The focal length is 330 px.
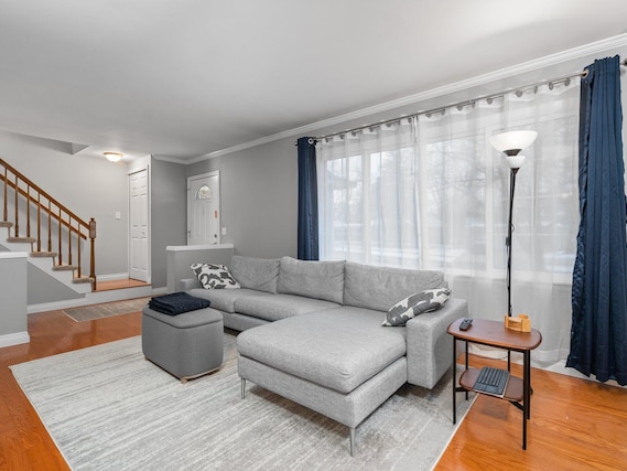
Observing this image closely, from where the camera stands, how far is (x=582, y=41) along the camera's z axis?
2.54 m

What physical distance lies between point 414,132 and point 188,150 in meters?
4.04

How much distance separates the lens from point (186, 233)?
21.8ft

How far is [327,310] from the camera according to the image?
3064mm

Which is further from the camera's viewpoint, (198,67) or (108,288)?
(108,288)

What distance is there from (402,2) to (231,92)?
1866 millimetres

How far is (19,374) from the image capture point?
2746mm

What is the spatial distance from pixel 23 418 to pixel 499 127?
4.19 meters

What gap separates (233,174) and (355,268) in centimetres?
316

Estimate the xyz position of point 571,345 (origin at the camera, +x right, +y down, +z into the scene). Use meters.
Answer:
(1.99, 0.85, 2.61)

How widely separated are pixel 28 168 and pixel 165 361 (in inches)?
196

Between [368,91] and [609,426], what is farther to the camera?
[368,91]

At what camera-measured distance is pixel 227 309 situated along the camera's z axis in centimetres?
367

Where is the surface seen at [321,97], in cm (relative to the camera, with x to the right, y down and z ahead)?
(8, -145, 349)

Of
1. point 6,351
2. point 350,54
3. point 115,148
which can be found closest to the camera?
point 350,54

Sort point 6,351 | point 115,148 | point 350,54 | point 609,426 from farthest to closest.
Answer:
point 115,148 → point 6,351 → point 350,54 → point 609,426

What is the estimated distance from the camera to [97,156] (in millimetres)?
6098

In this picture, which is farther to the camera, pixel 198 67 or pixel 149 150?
pixel 149 150

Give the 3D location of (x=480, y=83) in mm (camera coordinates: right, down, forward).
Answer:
(1532, -1394, 3076)

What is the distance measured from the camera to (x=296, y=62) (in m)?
2.73

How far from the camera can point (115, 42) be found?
2.37m

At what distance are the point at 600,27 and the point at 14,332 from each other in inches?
230

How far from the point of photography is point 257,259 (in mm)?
4293
